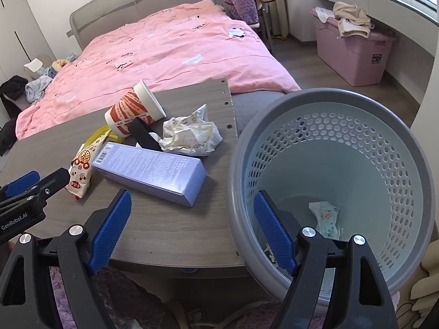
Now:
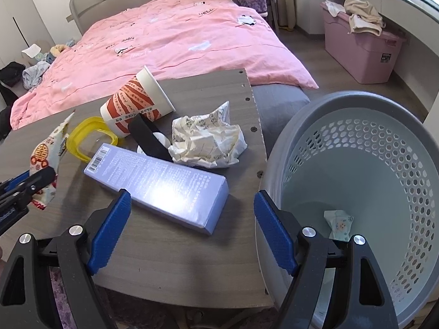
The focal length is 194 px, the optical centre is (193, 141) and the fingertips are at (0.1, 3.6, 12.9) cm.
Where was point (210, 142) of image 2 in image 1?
[189, 134]
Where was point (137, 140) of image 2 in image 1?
[136, 138]
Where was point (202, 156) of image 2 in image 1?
[184, 145]
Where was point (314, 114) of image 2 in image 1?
[279, 108]
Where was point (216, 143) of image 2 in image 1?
[194, 135]
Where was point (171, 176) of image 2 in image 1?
[160, 160]
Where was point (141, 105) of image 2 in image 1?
[137, 112]
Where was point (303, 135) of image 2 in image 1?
[268, 127]
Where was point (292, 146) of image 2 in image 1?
[255, 136]
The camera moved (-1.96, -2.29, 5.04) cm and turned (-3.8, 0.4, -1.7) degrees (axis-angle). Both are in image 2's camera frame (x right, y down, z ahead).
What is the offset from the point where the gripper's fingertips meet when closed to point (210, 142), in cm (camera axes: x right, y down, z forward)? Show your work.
In image 1: (189, 134)
Lens distortion: small
Corrected for the turn = (189, 134) rotated by (3.8, -0.4, 1.7) degrees = (188, 121)
Shift in x = 188 - 210 = -22 px
Pixels from centre = 188 - 193 = -5 px
Depth = (focal length * move right - pixels from centre * move ahead) / shift = (194 * (-1.96) - (-5) * 5.04) / (-22) = (-380.24 - (-25.2)) / (-22) = -355.04 / (-22) = 16.1 cm
Right of the camera = (x - centre x) * depth / focal length = (210 - 193) * 16.1 / 194 = 1.4 cm
Down from the camera = (y - centre y) * depth / focal length = (142 - 141) * 16.1 / 194 = 0.1 cm
From the fingertips = (right, down, depth) - fingertips = (1.4, 0.1, 16.1) - (0.1, 3.6, 12.9) = (1.3, -3.5, 3.2) cm
Between the fingers? no
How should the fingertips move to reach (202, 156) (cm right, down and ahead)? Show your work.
In image 1: (184, 145)
Lens distortion: small
Corrected for the turn = (184, 145) rotated by (3.8, -0.4, 1.7) degrees = (183, 132)
Shift in y = 132 - 156 = -24 px
Pixels from centre = 132 - 141 = -9 px
Depth = (focal length * move down - pixels from centre * move ahead) / shift = (194 * (-2.29) - (-9) * 5.04) / (-24) = (-444.26 - (-45.36)) / (-24) = -398.9 / (-24) = 16.6 cm
Right of the camera = (x - centre x) * depth / focal length = (202 - 193) * 16.6 / 194 = 0.8 cm
Down from the camera = (y - centre y) * depth / focal length = (156 - 141) * 16.6 / 194 = 1.3 cm
From the fingertips = (right, down, depth) - fingertips = (0.8, 1.3, 16.6) - (0.1, 3.6, 12.9) = (0.7, -2.3, 3.7) cm
Between the fingers? no
